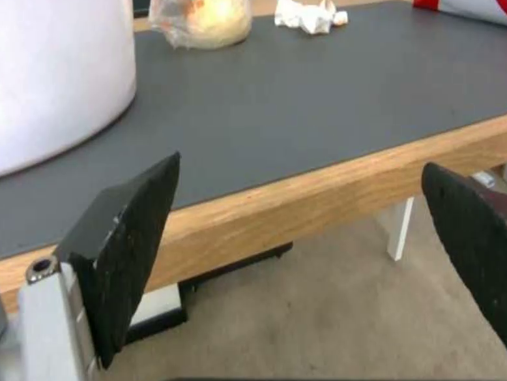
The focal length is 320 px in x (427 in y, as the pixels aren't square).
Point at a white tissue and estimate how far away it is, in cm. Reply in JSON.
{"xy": [315, 19], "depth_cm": 41.6}
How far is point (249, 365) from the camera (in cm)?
98.7
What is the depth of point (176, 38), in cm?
36.4
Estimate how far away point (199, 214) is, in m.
0.158
